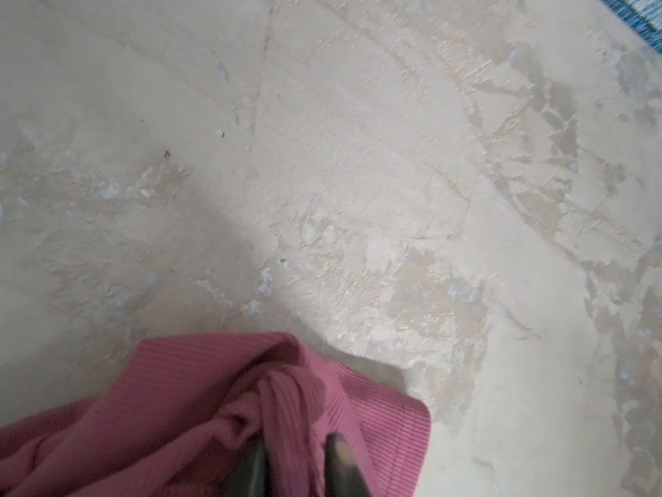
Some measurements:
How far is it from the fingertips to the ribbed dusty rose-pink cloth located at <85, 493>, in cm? My estimate: 5.4 cm.
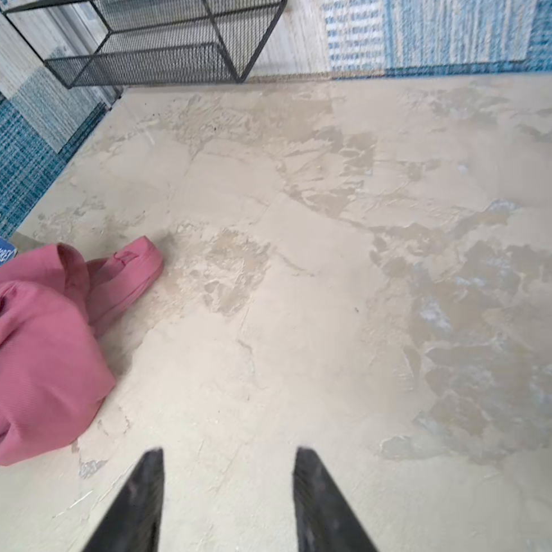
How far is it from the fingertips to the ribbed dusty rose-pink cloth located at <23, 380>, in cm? My estimate: 26.8 cm.
